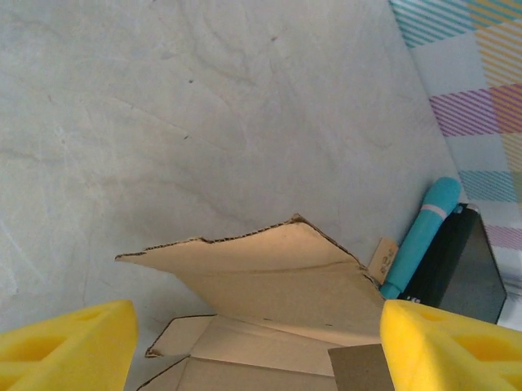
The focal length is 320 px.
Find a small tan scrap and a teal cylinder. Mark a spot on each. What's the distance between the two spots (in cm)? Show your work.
Small tan scrap: pixel (382, 259), depth ≈ 44.8 cm
Teal cylinder: pixel (424, 232), depth ≈ 47.5 cm
Difference in the image plane ≈ 8.1 cm
Depth difference = 47.5 - 44.8 = 2.7 cm
Distance = sqrt(difference in the image plane^2 + depth difference^2) = sqrt(8.1^2 + 2.7^2) = 8.5 cm
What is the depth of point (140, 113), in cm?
23.9
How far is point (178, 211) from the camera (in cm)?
26.6
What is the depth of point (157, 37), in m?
0.240
